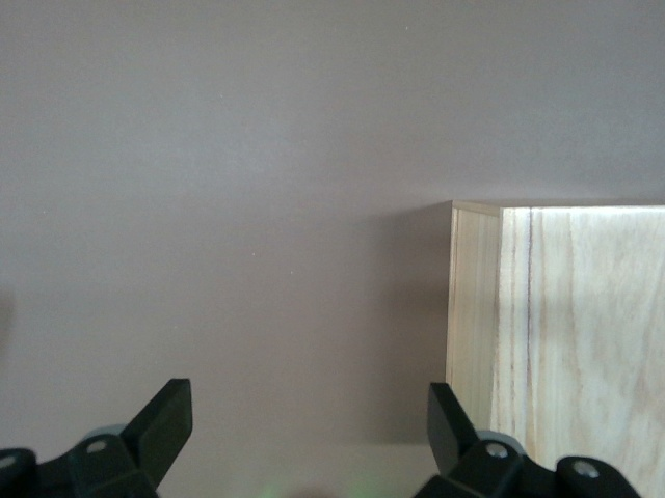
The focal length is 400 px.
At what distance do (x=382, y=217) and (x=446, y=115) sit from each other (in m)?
0.176

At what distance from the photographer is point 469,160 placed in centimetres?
60.2

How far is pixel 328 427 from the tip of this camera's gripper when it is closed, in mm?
562

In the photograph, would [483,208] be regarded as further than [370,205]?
No

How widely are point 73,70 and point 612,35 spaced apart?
2.592 feet

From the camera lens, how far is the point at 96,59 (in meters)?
0.595

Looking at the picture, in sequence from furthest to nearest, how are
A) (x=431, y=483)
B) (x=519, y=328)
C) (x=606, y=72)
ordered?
(x=606, y=72), (x=519, y=328), (x=431, y=483)

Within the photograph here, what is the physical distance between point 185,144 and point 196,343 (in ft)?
1.045

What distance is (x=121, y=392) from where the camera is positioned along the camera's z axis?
67.7 cm

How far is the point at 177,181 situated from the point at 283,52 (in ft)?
0.821

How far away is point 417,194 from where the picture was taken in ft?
2.007

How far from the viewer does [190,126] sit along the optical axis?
606mm

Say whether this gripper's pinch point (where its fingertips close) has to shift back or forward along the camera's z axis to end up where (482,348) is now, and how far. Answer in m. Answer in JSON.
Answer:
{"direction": "forward", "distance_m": 0.306}

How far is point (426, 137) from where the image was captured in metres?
0.598

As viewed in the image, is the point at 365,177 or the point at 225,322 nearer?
the point at 365,177

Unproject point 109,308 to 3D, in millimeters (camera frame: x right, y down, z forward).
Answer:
(-370, 90, 655)

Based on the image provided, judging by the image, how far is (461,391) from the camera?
57.6 cm

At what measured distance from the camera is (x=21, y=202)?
0.632m

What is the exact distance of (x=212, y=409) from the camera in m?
0.677

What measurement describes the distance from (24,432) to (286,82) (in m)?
0.739

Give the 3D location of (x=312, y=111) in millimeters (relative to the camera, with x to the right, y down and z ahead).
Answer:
(-35, -211, 597)

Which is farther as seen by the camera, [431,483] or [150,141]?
[150,141]

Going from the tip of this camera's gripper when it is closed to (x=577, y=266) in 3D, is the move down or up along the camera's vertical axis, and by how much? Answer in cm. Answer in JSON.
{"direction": "up", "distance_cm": 4.9}

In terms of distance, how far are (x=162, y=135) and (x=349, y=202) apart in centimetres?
30.2

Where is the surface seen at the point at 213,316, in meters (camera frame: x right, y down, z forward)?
(-0.198, 0.103, 0.652)

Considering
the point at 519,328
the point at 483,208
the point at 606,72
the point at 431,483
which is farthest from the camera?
the point at 606,72

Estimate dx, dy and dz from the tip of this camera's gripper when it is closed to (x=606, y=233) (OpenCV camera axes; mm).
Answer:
(284, -82, 239)
